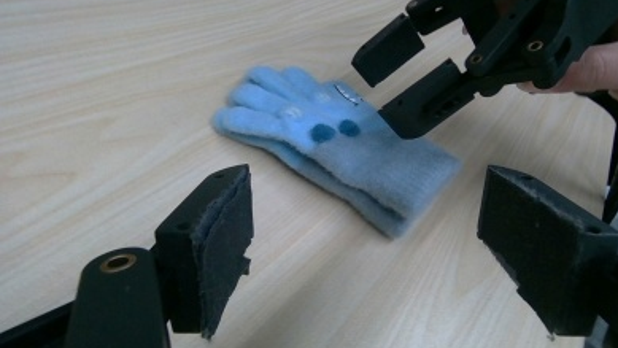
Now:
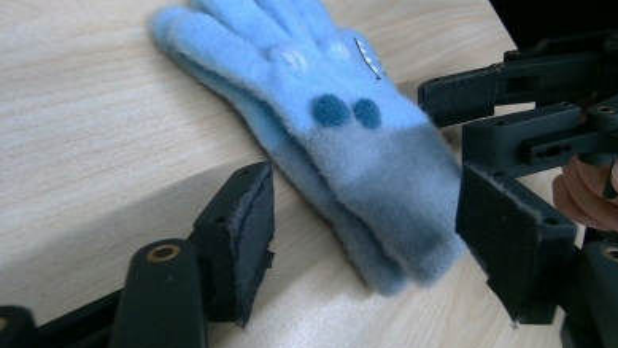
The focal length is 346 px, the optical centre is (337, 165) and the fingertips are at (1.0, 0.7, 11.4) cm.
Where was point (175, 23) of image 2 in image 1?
[224, 116]
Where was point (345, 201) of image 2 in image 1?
[347, 181]
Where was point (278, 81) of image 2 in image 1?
[287, 127]
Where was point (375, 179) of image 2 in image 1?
[365, 163]
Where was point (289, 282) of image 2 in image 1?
[330, 241]
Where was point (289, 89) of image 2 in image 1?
[295, 129]
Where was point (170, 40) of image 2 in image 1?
[224, 126]
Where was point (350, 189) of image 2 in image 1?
[347, 173]
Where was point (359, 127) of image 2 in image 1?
[344, 137]
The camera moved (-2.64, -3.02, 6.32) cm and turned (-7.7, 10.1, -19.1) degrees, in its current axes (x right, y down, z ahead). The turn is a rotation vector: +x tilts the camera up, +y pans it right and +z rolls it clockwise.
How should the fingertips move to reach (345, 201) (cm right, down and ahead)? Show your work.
In image 1: (347, 181)
Lens distortion: small
Corrected for the turn = (347, 181) rotated by (7.7, -10.1, 19.1) degrees = (289, 127)
Disparity in y = 127 - 201 = -74 px
Pixels from centre = 127 - 165 = -38 px
Depth = (focal length × move down - pixels from centre × move ahead) / disparity = (346 × (-3.02) - (-38) × 6.32) / (-74) = (-1044.92 - (-240.16)) / (-74) = -804.76 / (-74) = 10.9 cm
Right of the camera = (x - centre x) × depth / focal length = (345 - 337) × 10.9 / 346 = 0.3 cm
Down from the camera = (y - centre y) × depth / focal length = (201 - 165) × 10.9 / 346 = 1.1 cm
Offset = (right, down, depth) - fingertips = (0.3, 1.1, 10.9) - (1.0, 0.7, 11.4) = (-0.7, 0.4, -0.5) cm
Would the fingertips close on that exact spot? yes
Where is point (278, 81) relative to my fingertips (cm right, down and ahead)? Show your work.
In image 1: (287, 127)
Lens distortion: small
Corrected for the turn = (287, 127) rotated by (7.7, -10.1, 19.1) degrees = (246, 51)
Disparity in x = 246 - 278 = -32 px
Pixels from centre = 246 - 337 = -91 px
Depth = (focal length × move right - pixels from centre × move ahead) / disparity = (346 × (-2.64) - (-91) × 6.32) / (-32) = (-913.44 - (-575.12)) / (-32) = -338.32 / (-32) = 10.6 cm
Right of the camera = (x - centre x) × depth / focal length = (278 - 337) × 10.6 / 346 = -1.8 cm
Down from the camera = (y - centre y) × depth / focal length = (81 - 165) × 10.6 / 346 = -2.6 cm
Offset = (right, down, depth) - fingertips = (-1.8, -2.6, 10.6) - (1.0, 0.7, 11.4) = (-2.8, -3.3, -0.8) cm
Would the fingertips close on that exact spot? no
